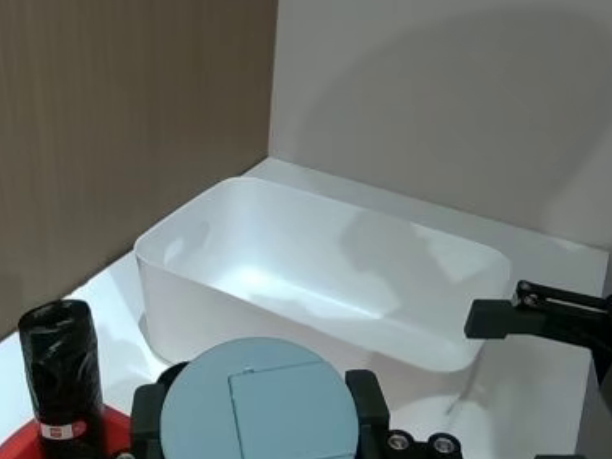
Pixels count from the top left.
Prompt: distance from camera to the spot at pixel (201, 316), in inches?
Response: That's 21.2in.

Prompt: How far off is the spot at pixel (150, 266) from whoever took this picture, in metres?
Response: About 0.537m.

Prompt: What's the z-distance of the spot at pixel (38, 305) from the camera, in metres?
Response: Maybe 0.637m.

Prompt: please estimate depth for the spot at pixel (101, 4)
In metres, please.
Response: About 0.586m.

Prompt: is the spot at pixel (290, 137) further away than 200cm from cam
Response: no

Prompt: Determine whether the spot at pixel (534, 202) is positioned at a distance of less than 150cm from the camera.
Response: yes

